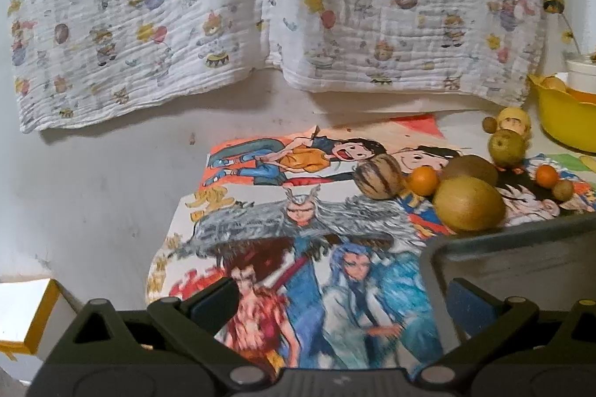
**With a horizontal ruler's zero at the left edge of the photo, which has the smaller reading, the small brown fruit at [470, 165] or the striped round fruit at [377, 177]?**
The striped round fruit.

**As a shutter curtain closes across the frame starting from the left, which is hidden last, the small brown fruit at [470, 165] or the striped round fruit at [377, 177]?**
The small brown fruit.

